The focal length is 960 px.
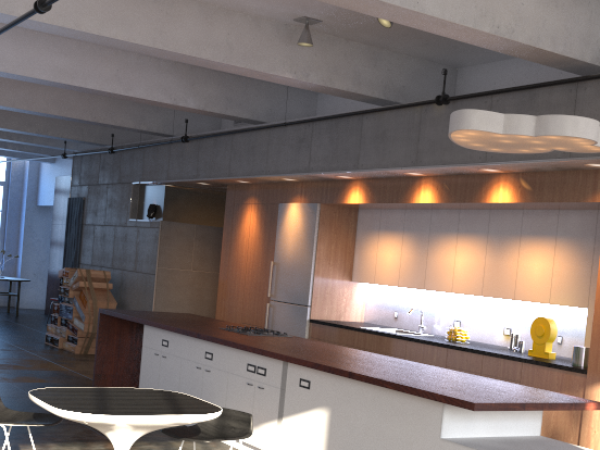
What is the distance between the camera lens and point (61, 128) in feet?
56.3

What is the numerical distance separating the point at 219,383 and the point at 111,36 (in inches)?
125

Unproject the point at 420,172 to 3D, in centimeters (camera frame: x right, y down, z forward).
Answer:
(120, -52, 961)

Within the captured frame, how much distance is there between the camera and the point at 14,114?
55.0ft

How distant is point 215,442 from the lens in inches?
342

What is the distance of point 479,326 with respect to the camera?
10108 millimetres

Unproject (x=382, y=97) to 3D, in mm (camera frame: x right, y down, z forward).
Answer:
(851, -1310, 10059)

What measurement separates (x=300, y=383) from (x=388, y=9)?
9.58 feet

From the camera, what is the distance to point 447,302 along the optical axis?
1061 centimetres

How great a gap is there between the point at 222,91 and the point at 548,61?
219 inches

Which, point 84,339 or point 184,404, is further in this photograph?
point 84,339

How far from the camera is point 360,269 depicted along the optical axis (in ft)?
38.5

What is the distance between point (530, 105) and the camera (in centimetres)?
799

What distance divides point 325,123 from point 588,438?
15.6ft

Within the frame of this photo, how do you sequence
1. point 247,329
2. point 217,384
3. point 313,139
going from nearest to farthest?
point 217,384
point 247,329
point 313,139

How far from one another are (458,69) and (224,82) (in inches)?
126

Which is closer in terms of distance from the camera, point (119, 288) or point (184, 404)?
point (184, 404)

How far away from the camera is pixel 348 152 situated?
1033 centimetres

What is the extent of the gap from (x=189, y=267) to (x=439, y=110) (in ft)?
21.9

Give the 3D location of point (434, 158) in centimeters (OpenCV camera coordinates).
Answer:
(126, -62, 905)

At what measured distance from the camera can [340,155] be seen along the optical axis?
412 inches

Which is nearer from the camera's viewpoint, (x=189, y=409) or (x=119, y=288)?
(x=189, y=409)

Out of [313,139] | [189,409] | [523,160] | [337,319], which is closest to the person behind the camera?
[189,409]
